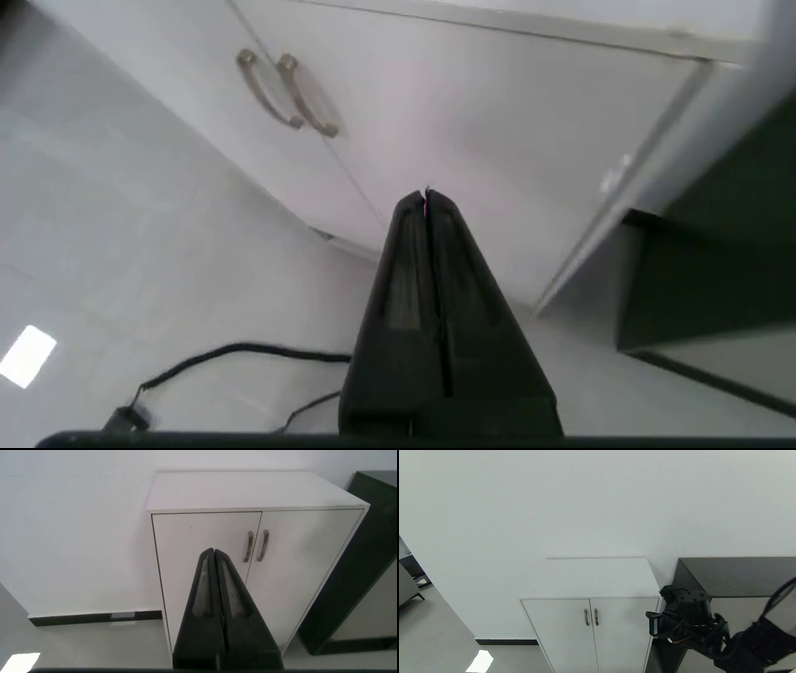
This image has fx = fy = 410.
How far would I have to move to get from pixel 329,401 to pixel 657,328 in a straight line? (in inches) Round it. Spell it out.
Twenty-eight inches
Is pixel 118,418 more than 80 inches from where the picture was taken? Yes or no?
No
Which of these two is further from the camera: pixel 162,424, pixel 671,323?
Pixel 162,424
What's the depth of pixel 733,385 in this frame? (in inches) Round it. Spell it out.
Thirty-two inches
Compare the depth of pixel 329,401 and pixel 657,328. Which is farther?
Pixel 329,401
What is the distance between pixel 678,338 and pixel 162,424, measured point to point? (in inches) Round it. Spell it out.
Forty-four inches
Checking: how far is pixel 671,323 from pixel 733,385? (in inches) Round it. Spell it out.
Ten inches
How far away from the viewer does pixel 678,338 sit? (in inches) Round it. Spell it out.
Twenty-seven inches
